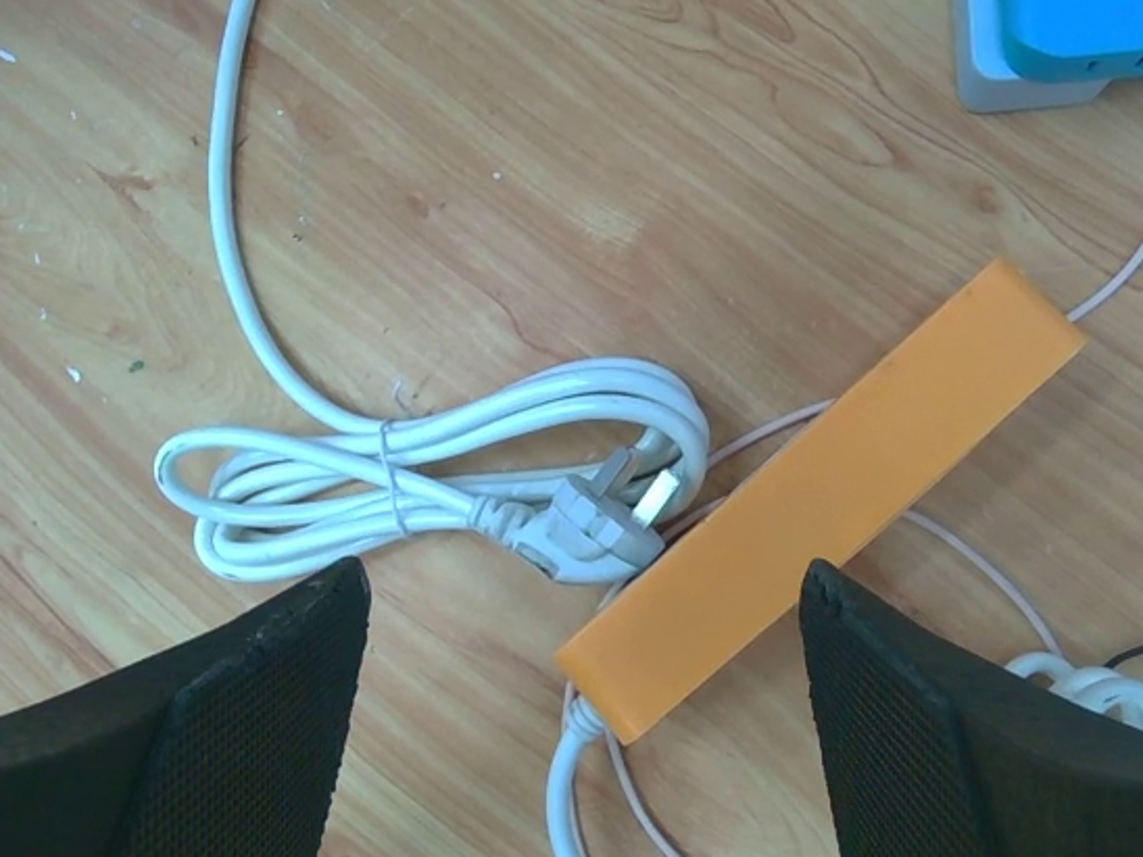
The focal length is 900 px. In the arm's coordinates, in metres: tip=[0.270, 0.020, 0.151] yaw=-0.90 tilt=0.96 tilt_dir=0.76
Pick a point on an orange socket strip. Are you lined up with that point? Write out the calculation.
Orange socket strip: at (991, 347)
Where the gripper would land if it went straight down: (642, 563)
Gap right in the picture ≈ 0.088 m
Gap up in the picture ≈ 0.055 m
Picture right, in the arm's axes = (cos(yaw), sin(yaw)) = (cos(-0.90), sin(-0.90)) = (0.622, -0.783)
Picture up, in the arm's axes = (-sin(yaw), cos(yaw)) = (0.783, 0.622)
Move = gap right × picture right + gap up × picture up = 0.088 × (0.622, -0.783) + 0.055 × (0.783, 0.622) = (0.098, -0.035) m
Target = tip + move = (0.270, 0.020) + (0.098, -0.035) = (0.368, -0.015) m
Length of the move = √(0.098² + (-0.035)²) = 0.104 m
Lined up (within 0.02 m)? 0.104 ≥ 0.02, so no
